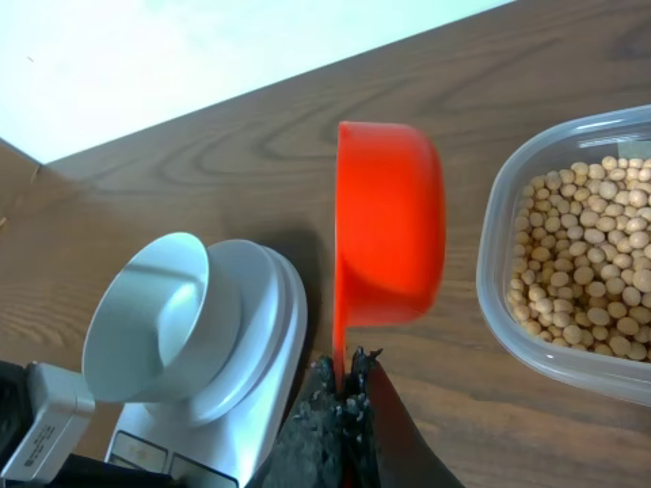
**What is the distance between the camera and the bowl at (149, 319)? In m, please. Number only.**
0.344

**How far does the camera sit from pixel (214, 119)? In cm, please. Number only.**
57.6

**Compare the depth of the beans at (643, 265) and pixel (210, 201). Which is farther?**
pixel (210, 201)

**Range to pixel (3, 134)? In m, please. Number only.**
0.873

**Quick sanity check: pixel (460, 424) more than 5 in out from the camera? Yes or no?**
Yes.

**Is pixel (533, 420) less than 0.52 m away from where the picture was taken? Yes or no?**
Yes.

